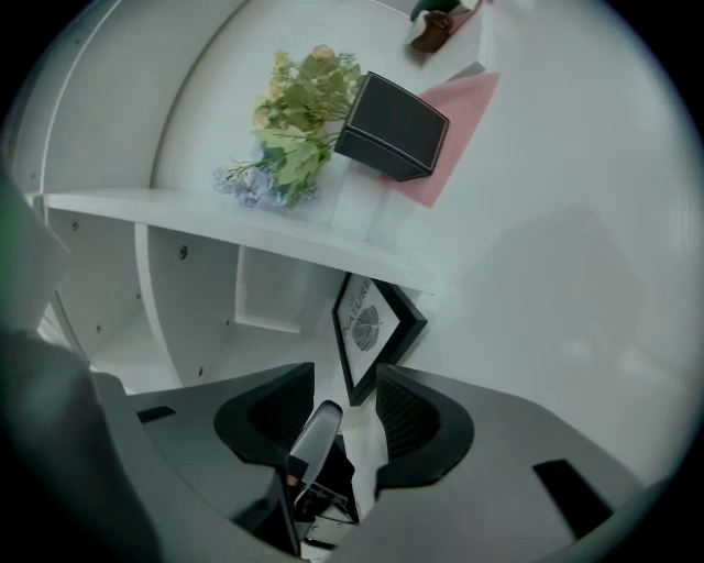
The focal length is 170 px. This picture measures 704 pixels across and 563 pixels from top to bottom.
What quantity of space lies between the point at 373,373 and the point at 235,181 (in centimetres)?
32.2

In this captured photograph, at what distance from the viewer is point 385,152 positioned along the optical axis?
0.551 feet

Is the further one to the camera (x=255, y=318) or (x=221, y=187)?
(x=255, y=318)

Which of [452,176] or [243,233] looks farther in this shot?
[452,176]

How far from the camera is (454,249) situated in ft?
0.461

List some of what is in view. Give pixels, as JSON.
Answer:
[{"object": "pink sheet", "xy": [451, 111]}, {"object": "small black box", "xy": [394, 127]}]

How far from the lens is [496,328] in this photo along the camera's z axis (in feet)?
0.302

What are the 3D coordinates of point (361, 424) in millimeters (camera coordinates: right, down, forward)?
(15, 211, 199)

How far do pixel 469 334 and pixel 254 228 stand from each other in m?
0.172

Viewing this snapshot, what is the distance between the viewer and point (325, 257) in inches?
4.35

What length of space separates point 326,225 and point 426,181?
19.8cm

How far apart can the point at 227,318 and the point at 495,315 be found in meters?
0.421

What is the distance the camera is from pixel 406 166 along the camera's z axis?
0.607 ft

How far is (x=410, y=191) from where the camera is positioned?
8.65 inches

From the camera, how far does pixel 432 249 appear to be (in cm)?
16.7

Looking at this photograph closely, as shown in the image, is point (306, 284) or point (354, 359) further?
point (306, 284)

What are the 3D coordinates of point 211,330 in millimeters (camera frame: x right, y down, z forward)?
(-237, 81, 226)

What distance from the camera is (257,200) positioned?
0.749ft
